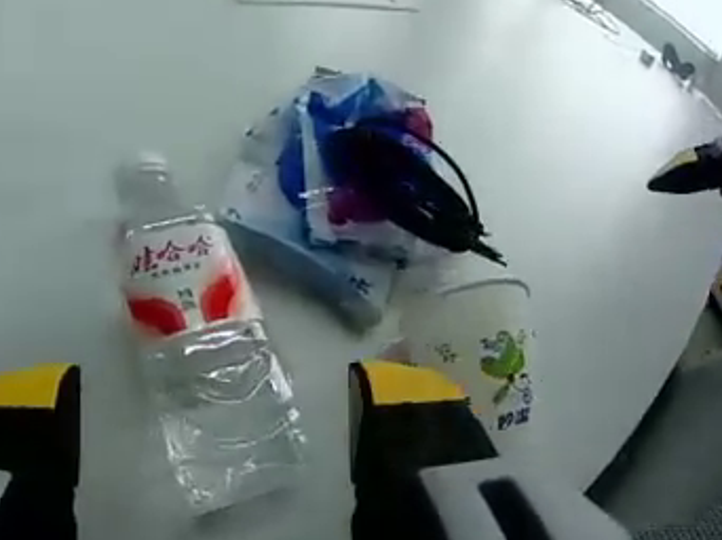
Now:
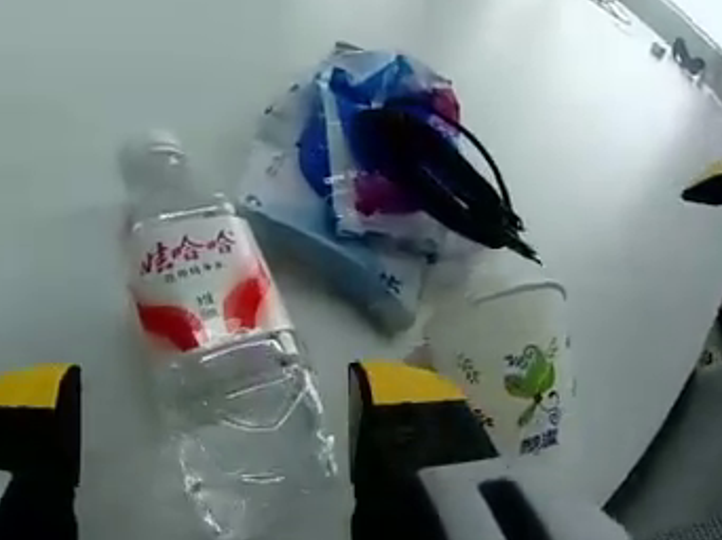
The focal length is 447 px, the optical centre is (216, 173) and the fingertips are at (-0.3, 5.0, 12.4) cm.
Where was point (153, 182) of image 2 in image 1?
[144, 197]
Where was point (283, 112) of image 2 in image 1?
[263, 135]
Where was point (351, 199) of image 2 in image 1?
[324, 211]
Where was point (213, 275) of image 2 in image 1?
[192, 273]
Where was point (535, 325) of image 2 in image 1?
[497, 317]
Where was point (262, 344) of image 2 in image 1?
[235, 332]
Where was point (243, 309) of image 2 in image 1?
[218, 301]
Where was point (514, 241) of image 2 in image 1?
[478, 245]
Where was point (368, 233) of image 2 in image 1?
[340, 241]
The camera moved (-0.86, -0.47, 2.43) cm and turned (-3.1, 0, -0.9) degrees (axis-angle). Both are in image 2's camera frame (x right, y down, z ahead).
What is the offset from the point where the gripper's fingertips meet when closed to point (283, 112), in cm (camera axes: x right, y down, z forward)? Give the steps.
In image 1: (263, 135)
Lens distortion: small
Corrected for the turn = (263, 135) rotated by (3.1, 0, 0.9) degrees = (264, 111)
Disparity in x = 264 − 283 = -19 px
Pixels from centre = 264 − 216 = 48 px
Depth = (focal length × move right − pixels from centre × move ahead) / disparity = (447 × (-0.86) − 48 × 2.43) / (-19) = (-384.42 − 116.64) / (-19) = -501.06 / (-19) = 26.4 cm
Right of the camera = (x − centre x) × depth / focal length = (283 − 216) × 26.4 / 447 = 4.0 cm
Down from the camera = (y − centre y) × depth / focal length = (112 − 173) × 26.4 / 447 = -3.6 cm
Offset = (right, down, depth) − fingertips = (4.0, -3.6, 26.4) − (-0.3, 5.0, 12.4) = (4.3, -8.6, 14.0) cm
If I closed now, would that point be between the fingertips? no
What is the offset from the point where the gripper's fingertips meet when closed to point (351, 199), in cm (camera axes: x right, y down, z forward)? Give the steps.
In image 1: (324, 211)
Lens distortion: small
Corrected for the turn = (324, 211) rotated by (3.1, 0, 0.9) degrees = (323, 188)
Disparity in x = 323 − 351 = -28 px
Pixels from centre = 323 − 216 = 107 px
Depth = (focal length × move right − pixels from centre × move ahead) / disparity = (447 × (-0.86) − 107 × 2.43) / (-28) = (-384.42 − 260.01) / (-28) = -644.43 / (-28) = 23.0 cm
Right of the camera ≈ 7.2 cm
Down from the camera ≈ 1.4 cm
Offset = (right, down, depth) − fingertips = (7.2, 1.4, 23.0) − (-0.3, 5.0, 12.4) = (7.5, -3.6, 10.6) cm
If I closed now, would that point be between the fingertips? no
